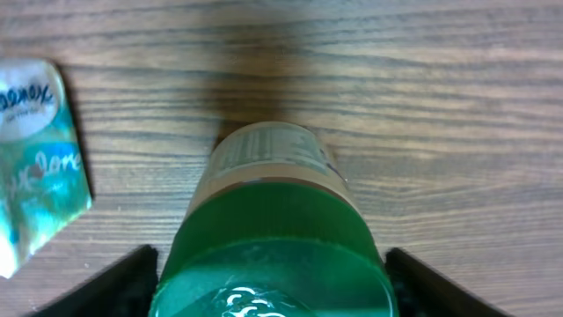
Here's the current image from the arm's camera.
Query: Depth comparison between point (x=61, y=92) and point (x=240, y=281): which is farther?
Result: point (x=61, y=92)
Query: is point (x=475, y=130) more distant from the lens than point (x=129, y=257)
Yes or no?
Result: Yes
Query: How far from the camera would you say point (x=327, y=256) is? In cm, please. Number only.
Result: 6.4
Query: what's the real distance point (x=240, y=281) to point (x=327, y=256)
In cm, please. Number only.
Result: 2.1
